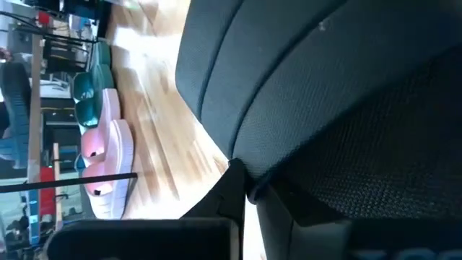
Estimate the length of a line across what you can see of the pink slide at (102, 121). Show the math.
True span ~ 17.2 cm
Edges: (85, 166), (115, 90)
Apparent span = sqrt((115 - 85)**2 + (166 - 90)**2) = 82 px
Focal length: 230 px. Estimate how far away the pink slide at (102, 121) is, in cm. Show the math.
Depth = focal length * true span / apparent span = 230 * 17.2 / 82 = 48.2 cm
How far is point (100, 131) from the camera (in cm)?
52.5
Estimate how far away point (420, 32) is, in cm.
6.2
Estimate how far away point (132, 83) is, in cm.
43.5
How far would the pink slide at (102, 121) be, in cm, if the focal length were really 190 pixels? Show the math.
Depth = focal length * true span / apparent span = 190 * 17.2 / 82 = 39.9 cm
